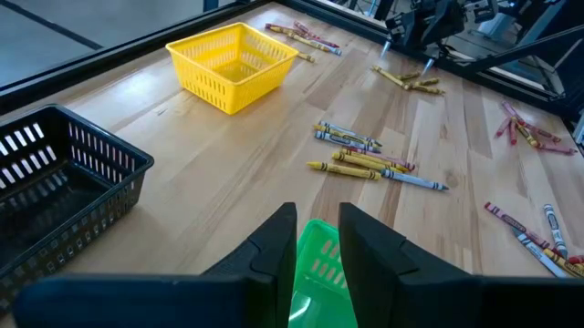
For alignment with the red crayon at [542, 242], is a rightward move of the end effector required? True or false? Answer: True
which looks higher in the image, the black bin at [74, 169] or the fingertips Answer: The black bin at [74, 169]
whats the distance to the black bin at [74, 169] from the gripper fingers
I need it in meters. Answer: 0.266 m
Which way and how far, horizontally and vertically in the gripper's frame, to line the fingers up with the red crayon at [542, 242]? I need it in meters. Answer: 0.283 m right, 0.147 m down
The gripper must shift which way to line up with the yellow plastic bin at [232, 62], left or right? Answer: Left
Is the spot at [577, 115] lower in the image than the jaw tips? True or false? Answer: False
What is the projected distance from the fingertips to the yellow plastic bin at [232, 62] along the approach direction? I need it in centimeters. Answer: 40.0 cm
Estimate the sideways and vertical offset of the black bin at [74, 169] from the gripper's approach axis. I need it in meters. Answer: 0.213 m left, 0.040 m down
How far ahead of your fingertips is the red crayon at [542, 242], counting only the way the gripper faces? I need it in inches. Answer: 7.8 in
